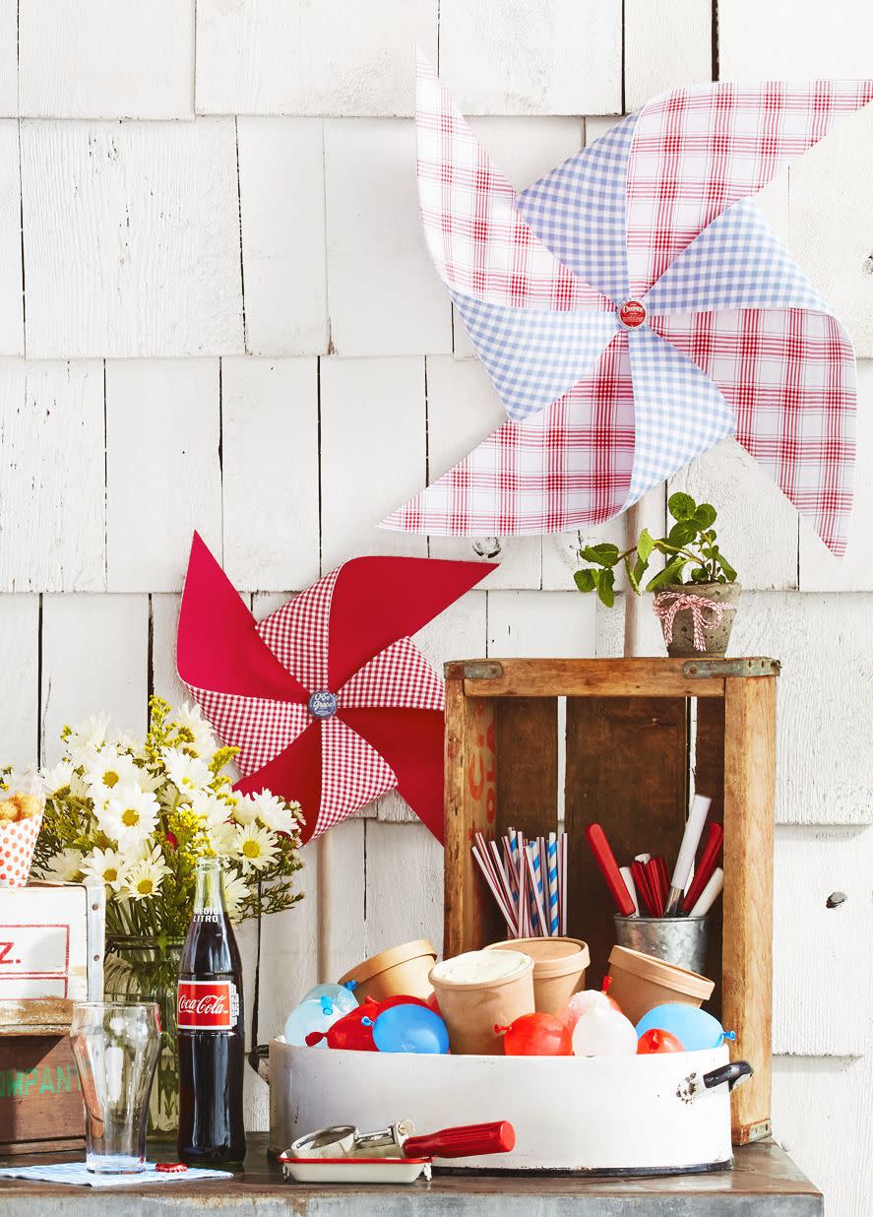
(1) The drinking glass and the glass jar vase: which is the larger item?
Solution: glass jar vase
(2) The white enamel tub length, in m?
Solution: 0.40
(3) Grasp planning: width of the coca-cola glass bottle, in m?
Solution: 0.06
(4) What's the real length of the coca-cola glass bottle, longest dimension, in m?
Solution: 0.28
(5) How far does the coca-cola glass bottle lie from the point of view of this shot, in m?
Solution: 1.98
